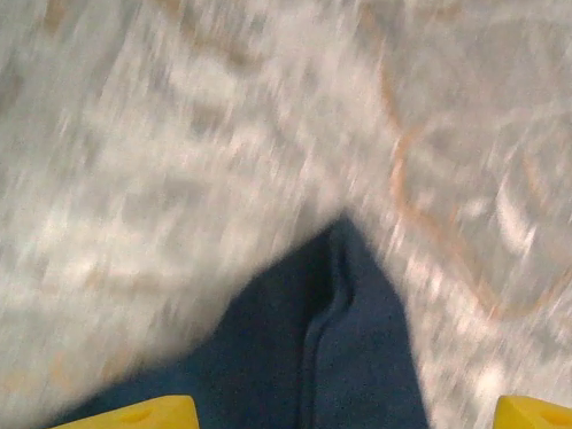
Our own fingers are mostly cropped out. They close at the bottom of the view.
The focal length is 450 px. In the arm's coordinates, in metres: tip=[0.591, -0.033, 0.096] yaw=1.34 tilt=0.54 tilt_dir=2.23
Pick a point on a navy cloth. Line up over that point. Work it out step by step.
Navy cloth: at (301, 383)
Going straight down, the gripper lands at: (277, 346)
Error right in the picture ≈ 0.009 m
Error up in the picture ≈ -0.014 m
Picture right, in the arm's axes = (cos(yaw), sin(yaw)) = (cos(1.34), sin(1.34)) = (0.229, 0.973)
Picture up, in the arm's axes = (-sin(yaw), cos(yaw)) = (-0.973, 0.229)
Move = error right · picture right + error up · picture up = 0.009 · (0.229, 0.973) + (-0.014) · (-0.973, 0.229) = (0.016, 0.006) m
Target = tip + move = (0.591, -0.033) + (0.016, 0.006) = (0.607, -0.027) m
Distance to move = √(0.016² + 0.006²) = 0.017 m
Lined up already (within 0.02 m)? 0.017 < 0.02, so yes
